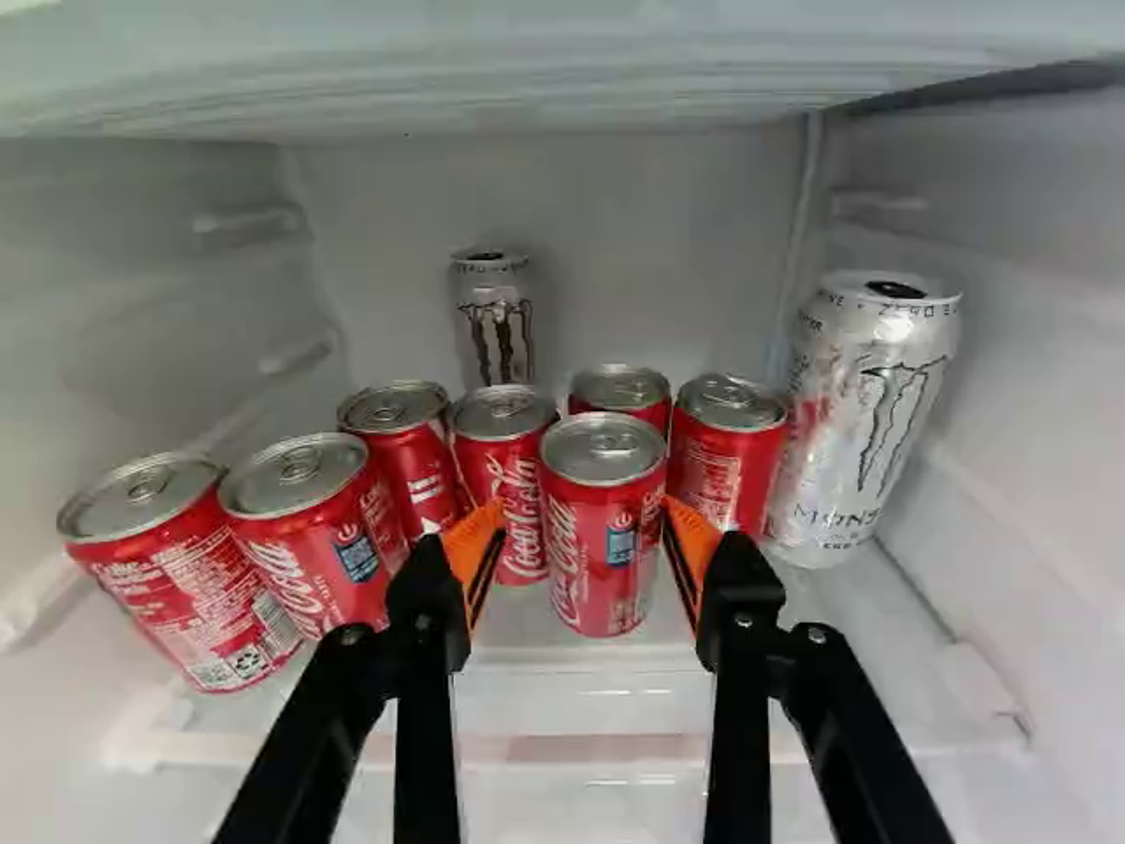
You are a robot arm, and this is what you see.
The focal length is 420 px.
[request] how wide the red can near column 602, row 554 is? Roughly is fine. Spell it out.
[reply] Forty-seven millimetres.
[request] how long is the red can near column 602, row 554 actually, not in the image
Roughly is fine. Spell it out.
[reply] One hundred four millimetres.
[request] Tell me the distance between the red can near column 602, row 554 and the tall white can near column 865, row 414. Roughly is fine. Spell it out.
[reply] One hundred thirty-four millimetres.
